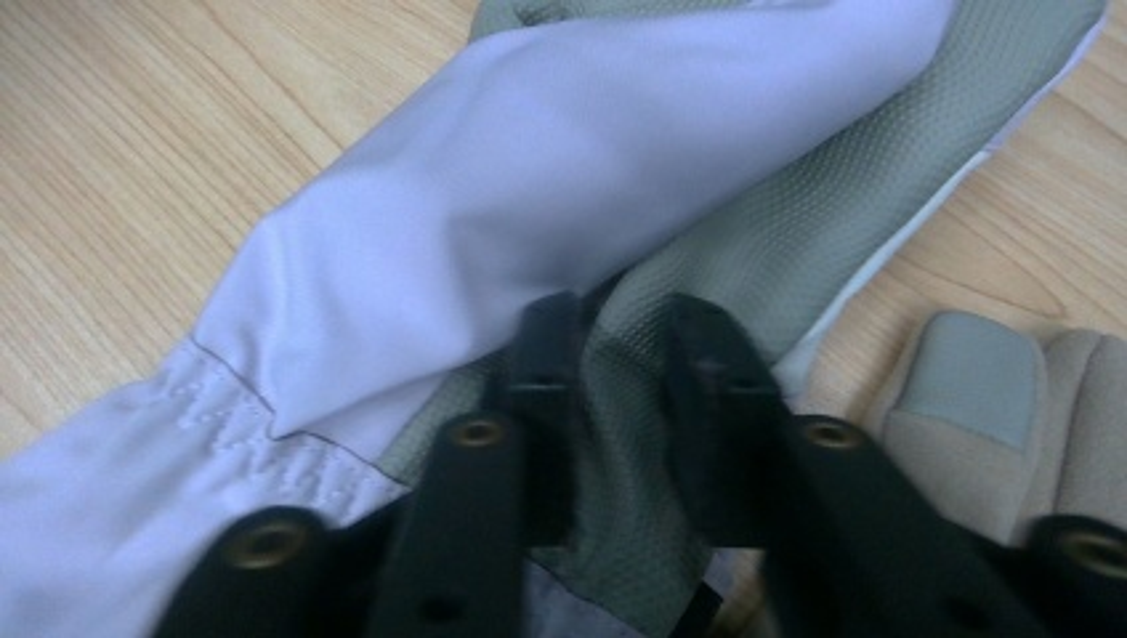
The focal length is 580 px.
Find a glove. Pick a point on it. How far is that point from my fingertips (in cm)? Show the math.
Where the fingertips would meet: pixel (608, 352), depth ≈ 11.2 cm
Glove: pixel (578, 139), depth ≈ 8.5 cm
Ahead = object depth - fingertip depth = 8.5 - 11.2 = -2.7 cm
Right of the fingertips ≈ -0.7 cm
Down from the fingertips ≈ -3.3 cm
Distance = √(ahead² + right² + down²) = √((-2.7)² + (-0.7)² + (-3.3)²) = 4.3 cm
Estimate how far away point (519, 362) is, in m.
0.08
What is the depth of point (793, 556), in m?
0.07
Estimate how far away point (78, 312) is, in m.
0.12
